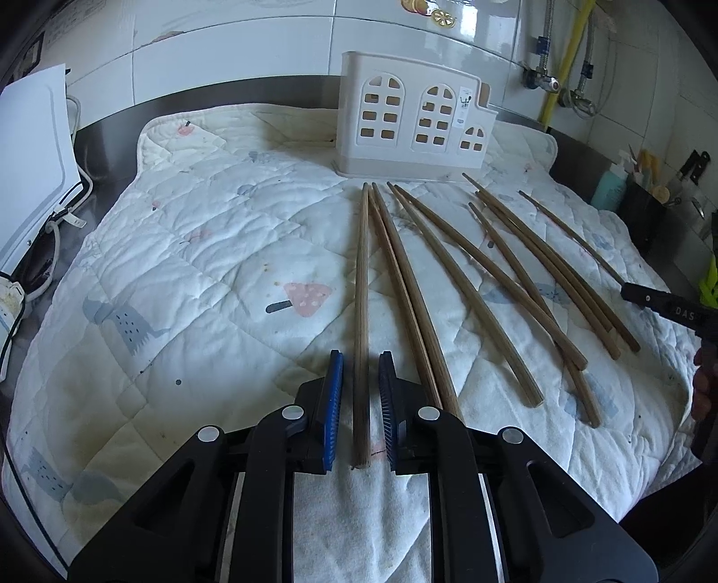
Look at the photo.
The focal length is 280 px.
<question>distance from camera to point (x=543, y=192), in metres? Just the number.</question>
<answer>0.370</answer>
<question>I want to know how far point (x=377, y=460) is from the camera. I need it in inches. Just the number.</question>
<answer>3.7</answer>
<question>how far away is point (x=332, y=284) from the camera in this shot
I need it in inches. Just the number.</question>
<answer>6.4</answer>
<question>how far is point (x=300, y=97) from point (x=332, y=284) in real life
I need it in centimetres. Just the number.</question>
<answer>33.0</answer>
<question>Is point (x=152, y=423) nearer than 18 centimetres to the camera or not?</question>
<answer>Yes</answer>
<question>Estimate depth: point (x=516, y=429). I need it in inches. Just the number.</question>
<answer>2.5</answer>
